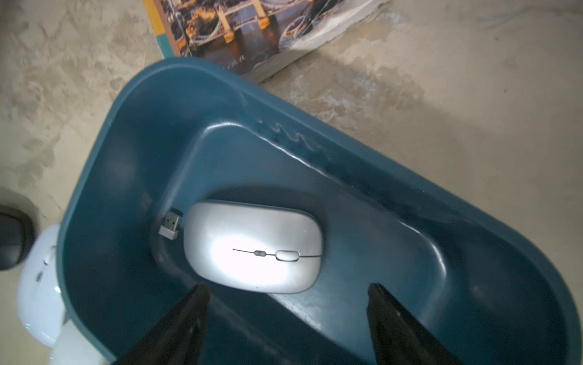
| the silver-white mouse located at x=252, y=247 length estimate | 10.5cm |
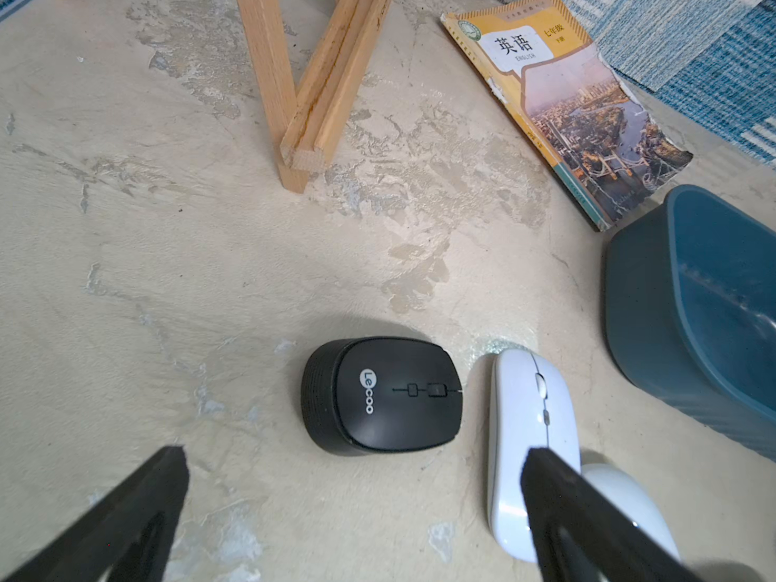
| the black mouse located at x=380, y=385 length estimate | 9.2cm |
